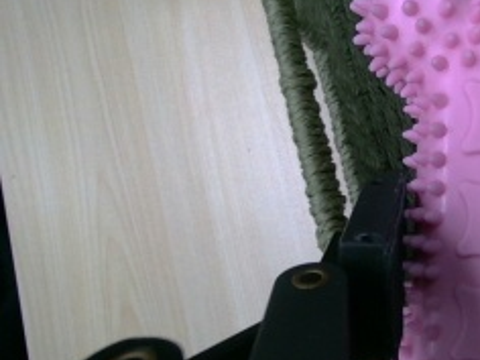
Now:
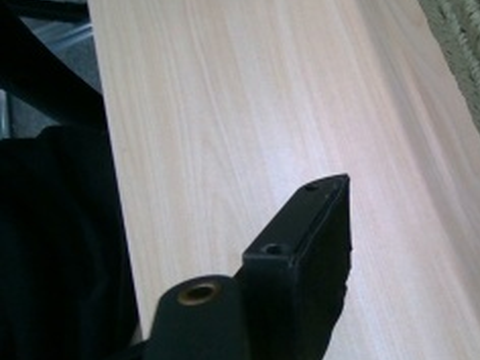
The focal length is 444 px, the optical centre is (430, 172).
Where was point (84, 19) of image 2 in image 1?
out of view
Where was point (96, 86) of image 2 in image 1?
hidden
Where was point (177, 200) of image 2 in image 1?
[70, 241]
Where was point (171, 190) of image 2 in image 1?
[63, 229]
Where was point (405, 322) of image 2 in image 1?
out of view
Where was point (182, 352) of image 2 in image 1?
on the gripper
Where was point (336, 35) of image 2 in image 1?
[246, 72]
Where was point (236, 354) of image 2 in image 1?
on the gripper
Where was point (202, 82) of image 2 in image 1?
[98, 108]
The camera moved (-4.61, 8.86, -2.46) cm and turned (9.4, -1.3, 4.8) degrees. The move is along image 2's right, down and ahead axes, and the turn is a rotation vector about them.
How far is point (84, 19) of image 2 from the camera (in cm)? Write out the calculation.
Match in image 1: out of view, so can't triangulate
Depth ≈ 129.5 cm
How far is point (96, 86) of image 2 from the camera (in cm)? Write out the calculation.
Match in image 1: hidden, so can't triangulate
Depth ≈ 120.7 cm
